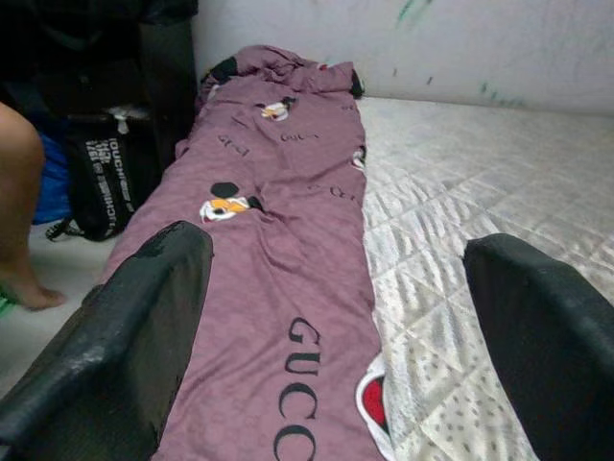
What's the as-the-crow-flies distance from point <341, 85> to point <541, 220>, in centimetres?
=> 71.2
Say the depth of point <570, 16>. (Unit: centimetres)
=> 121.0
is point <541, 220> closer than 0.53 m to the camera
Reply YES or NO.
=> NO.
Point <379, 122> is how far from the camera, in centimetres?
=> 116.9
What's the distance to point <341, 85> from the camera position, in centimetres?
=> 122.4
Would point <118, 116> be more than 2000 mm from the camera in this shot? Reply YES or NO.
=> NO.
